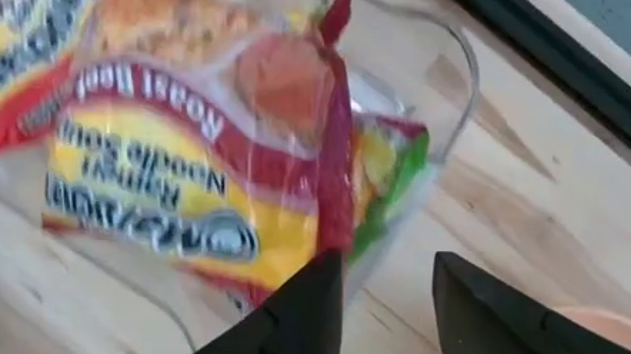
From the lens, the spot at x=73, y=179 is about 173 millimeters away.
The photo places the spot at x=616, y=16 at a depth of 1091 millimeters.
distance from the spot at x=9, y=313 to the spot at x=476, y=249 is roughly 296 millimeters
